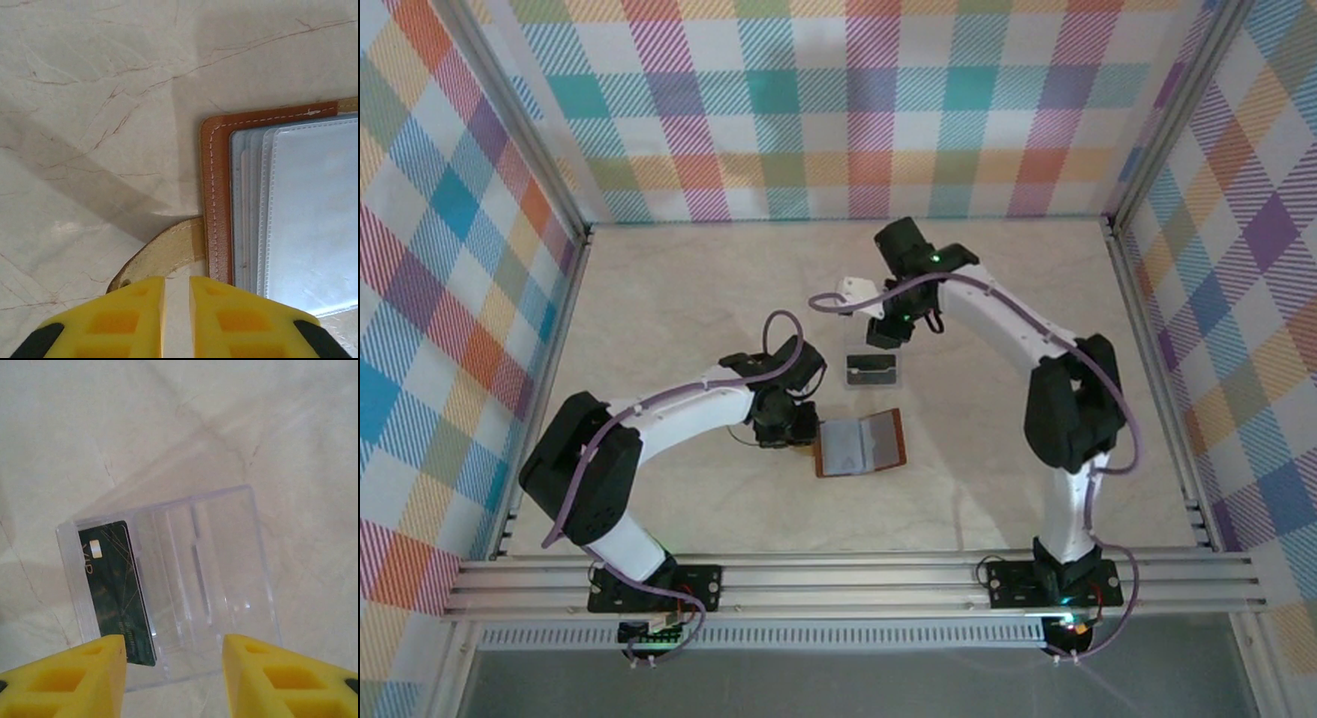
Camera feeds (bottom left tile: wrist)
Tell me the distance from the camera to pixel (242, 468).
around 0.228 m
Find the distance between pixel (217, 378) and the camera.
around 0.222 m
Which one is closer up, pixel (347, 636) or pixel (72, 464)?
pixel (72, 464)
Straight-line distance, pixel (242, 468) to pixel (347, 636)?
around 0.168 m
Compute the depth of pixel (179, 606) in camera coordinates.
around 0.221 m
Distance of pixel (180, 511) from camera < 0.45 m? (Y/N)
Y
What distance separates pixel (214, 407) from the camera?
around 0.222 m
Distance between pixel (217, 378) and pixel (214, 407) please
around 0.022 m
